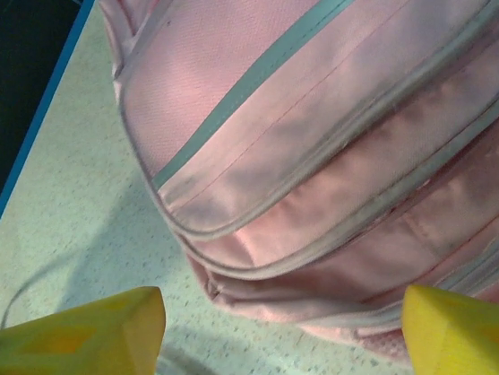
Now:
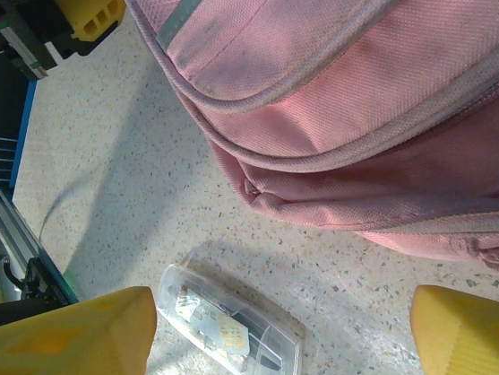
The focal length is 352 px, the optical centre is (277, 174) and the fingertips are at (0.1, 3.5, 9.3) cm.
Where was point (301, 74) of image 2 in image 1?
[244, 221]
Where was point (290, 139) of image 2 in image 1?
[238, 256]
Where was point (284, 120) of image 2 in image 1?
[234, 244]
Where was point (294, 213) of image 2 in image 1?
[243, 309]
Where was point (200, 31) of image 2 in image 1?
[182, 182]
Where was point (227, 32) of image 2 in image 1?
[199, 186]
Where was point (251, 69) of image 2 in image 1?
[213, 213]
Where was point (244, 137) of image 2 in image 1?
[208, 252]
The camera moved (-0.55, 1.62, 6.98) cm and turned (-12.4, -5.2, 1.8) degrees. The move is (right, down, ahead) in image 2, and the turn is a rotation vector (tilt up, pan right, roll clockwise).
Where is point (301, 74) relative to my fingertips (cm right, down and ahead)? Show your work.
In image 1: (244, 221)
Lens distortion: small
Without the rotation = (244, 221) rotated by (12.4, 5.2, -1.8) degrees = (277, 145)
Shift in y = 145 - 74 = 71 px
Pixels from centre = 145 - 174 = -29 px
Depth = (focal length * move down - pixels from centre * move ahead) / shift = (352 * 1.62 - (-29) * 6.98) / 71 = (570.24 - (-202.42)) / 71 = 772.66 / 71 = 10.9 cm
Right of the camera = (x - centre x) * depth / focal length = (301 - 277) * 10.9 / 352 = 0.7 cm
Down from the camera = (y - centre y) * depth / focal length = (74 - 174) * 10.9 / 352 = -3.1 cm
Offset = (right, down, depth) - fingertips = (0.7, -3.1, 10.9) - (0.1, 3.5, 9.3) = (0.6, -6.6, 1.6) cm
Between the fingers? no
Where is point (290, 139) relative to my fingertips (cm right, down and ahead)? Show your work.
In image 1: (238, 256)
Lens distortion: small
Without the rotation = (238, 256) rotated by (12.4, 5.2, -1.8) degrees = (272, 179)
Shift in y = 179 - 139 = 40 px
Pixels from centre = 179 - 174 = 5 px
Depth = (focal length * move down - pixels from centre * move ahead) / shift = (352 * 1.62 - 5 * 6.98) / 40 = (570.24 - 34.9) / 40 = 535.34 / 40 = 13.4 cm
Right of the camera = (x - centre x) * depth / focal length = (290 - 277) * 13.4 / 352 = 0.5 cm
Down from the camera = (y - centre y) * depth / focal length = (139 - 174) * 13.4 / 352 = -1.3 cm
Offset = (right, down, depth) - fingertips = (0.5, -1.3, 13.4) - (0.1, 3.5, 9.3) = (0.4, -4.8, 4.1) cm
Between the fingers? no
